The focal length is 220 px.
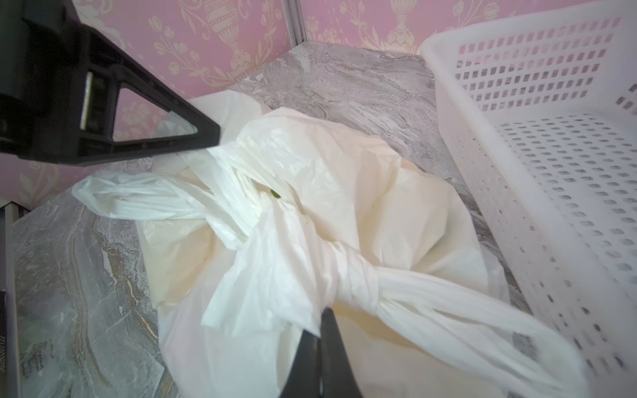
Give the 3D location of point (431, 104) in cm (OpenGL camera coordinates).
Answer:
(17.8, 13.3, -35.9)

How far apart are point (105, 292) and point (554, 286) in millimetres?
400

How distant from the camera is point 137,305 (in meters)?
0.236

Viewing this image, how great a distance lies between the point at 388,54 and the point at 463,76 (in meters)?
0.263

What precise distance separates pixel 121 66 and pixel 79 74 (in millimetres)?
20

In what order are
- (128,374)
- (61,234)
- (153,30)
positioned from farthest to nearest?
(153,30) → (61,234) → (128,374)

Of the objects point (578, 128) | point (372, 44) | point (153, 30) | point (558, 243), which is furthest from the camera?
point (372, 44)

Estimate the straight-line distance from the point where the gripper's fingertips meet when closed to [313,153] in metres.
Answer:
0.074

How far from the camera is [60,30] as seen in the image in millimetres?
95

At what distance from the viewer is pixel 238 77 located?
613 millimetres

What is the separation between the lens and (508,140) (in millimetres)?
276

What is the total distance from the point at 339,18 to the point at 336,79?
227 mm

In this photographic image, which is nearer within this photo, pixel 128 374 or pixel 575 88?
pixel 128 374

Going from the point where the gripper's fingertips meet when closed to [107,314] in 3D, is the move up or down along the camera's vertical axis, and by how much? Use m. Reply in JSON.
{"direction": "down", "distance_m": 0.069}

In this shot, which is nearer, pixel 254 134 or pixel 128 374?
pixel 254 134

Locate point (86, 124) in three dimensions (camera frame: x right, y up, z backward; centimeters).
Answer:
(-12.0, 3.3, -11.4)

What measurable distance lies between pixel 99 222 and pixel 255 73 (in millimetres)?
428

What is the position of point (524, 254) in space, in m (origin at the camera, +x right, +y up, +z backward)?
(0.143, -0.040, -0.157)

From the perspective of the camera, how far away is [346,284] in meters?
0.100

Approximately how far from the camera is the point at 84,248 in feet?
0.975

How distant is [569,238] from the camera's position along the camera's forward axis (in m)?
0.104

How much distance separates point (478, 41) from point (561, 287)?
257 millimetres

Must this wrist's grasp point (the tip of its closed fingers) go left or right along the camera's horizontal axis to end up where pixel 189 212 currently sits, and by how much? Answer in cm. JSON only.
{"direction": "left", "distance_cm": 8.9}

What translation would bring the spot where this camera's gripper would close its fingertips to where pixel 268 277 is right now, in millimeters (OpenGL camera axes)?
(-21, 17, -1)

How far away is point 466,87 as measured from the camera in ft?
0.940

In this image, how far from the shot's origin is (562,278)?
0.388ft
